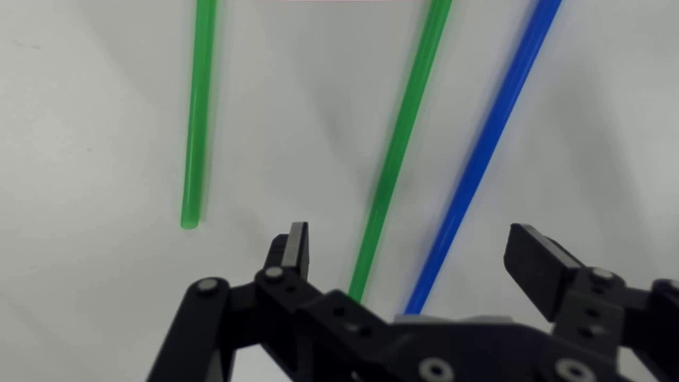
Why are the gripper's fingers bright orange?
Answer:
The gripper's fingers are not orange; they are black.
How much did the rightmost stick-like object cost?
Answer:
The photo can't tell us what it cost.
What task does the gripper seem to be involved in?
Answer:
Picking up or sorting straws
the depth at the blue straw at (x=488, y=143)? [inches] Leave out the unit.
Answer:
6.8
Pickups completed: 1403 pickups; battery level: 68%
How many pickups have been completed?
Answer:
1403 pickups
